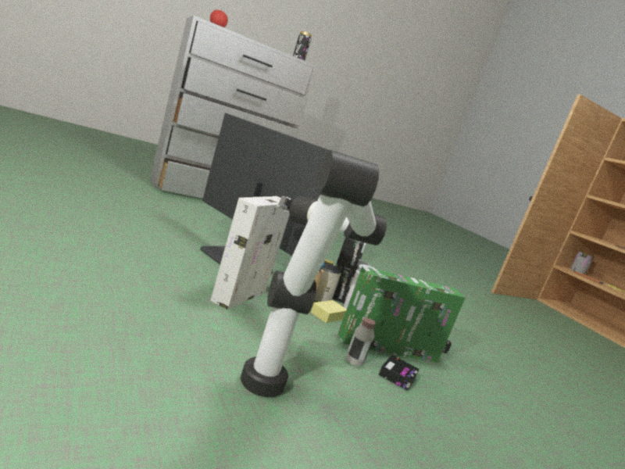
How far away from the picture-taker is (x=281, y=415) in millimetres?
777

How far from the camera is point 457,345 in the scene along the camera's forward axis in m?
1.358

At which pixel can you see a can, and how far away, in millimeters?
[327, 283], 1315 millimeters

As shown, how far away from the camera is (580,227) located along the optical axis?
2263mm

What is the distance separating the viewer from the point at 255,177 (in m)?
1.402

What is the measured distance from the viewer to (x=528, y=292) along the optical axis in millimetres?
2275

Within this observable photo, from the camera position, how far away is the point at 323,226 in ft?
2.220

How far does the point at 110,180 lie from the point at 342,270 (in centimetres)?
121.1

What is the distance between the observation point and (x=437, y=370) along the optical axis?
3.743 ft

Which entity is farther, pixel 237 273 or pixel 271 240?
pixel 271 240

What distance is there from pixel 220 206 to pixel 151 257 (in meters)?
0.332

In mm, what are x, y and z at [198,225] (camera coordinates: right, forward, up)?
(-446, 1717, 35)

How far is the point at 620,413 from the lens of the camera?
1248 mm

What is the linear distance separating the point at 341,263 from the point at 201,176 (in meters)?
0.998

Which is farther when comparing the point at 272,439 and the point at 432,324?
the point at 432,324

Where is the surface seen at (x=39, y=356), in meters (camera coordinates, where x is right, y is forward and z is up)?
(-0.454, 0.727, -0.203)

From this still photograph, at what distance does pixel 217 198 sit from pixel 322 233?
3.032ft

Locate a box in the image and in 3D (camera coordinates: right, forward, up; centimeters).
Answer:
(348, 266), at (11.1, 137.0, -10.2)

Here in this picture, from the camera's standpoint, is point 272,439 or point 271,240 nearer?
point 272,439
